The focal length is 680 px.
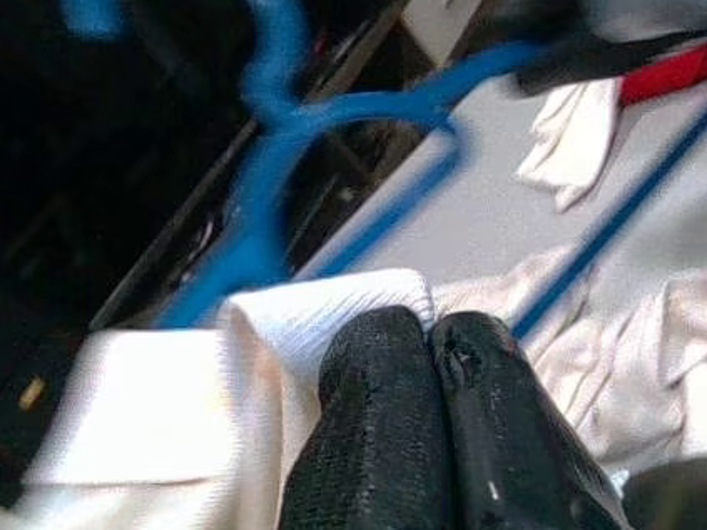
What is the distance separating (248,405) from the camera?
4.28 inches

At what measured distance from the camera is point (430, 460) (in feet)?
0.202

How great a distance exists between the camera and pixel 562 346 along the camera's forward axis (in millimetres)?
349

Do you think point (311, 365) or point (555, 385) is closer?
point (311, 365)

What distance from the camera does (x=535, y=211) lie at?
54.7 centimetres

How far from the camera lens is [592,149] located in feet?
1.726

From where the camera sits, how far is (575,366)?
333 mm

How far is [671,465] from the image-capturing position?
249 millimetres

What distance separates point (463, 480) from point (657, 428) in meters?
0.268

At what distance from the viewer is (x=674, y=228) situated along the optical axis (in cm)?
41.2

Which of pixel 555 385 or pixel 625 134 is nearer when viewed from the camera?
pixel 555 385

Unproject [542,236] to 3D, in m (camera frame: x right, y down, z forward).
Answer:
(0.144, -0.021, 0.514)

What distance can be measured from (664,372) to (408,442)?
0.941 feet

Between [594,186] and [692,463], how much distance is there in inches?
11.93

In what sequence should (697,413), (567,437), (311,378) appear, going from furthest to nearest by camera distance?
1. (697,413)
2. (311,378)
3. (567,437)

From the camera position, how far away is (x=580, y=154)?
1.746 ft

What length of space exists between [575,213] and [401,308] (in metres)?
0.443

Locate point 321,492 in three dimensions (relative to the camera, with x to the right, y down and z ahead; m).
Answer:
(-0.003, 0.021, 0.061)

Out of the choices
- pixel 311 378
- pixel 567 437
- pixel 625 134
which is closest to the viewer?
pixel 567 437

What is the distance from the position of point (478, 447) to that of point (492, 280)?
18.44 inches

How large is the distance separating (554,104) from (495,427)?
0.573 metres

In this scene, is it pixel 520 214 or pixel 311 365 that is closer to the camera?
pixel 311 365

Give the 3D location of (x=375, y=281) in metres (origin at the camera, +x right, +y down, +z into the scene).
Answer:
(0.003, 0.003, 0.102)
